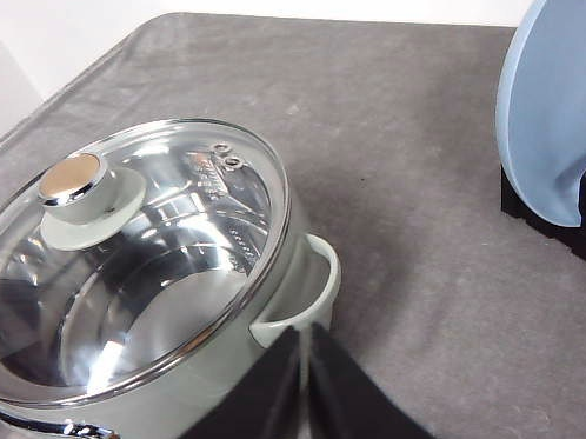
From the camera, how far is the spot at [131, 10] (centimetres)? 102.6 centimetres
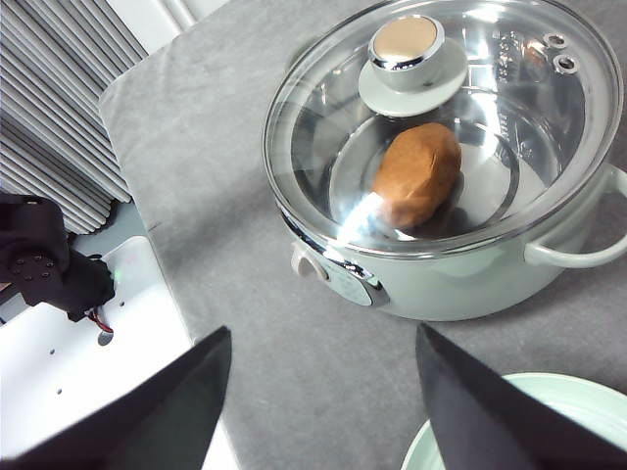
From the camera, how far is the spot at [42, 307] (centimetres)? 52.8 centimetres
